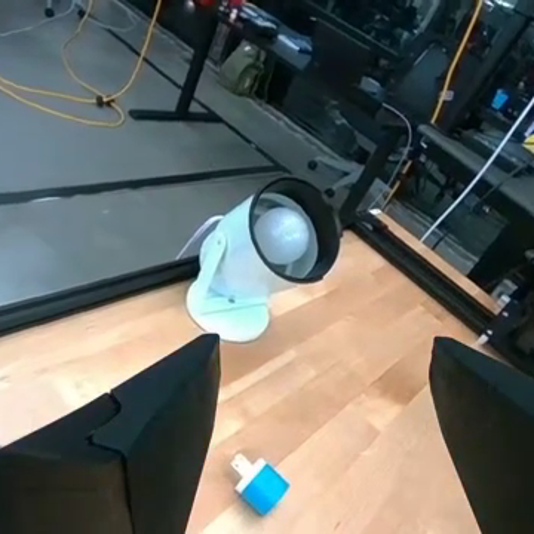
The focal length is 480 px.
Would the small blue-and-white plug block at (261, 482) make it through a 2 cm-wide passage? Answer: nope
Okay, and how long is the small blue-and-white plug block at (261, 482) (centimetres)? Leave out the unit. Answer: 5.4
How far off is the small blue-and-white plug block at (261, 482) from whoever took this picture (centimetres)? Leave out the unit. Answer: 39.7
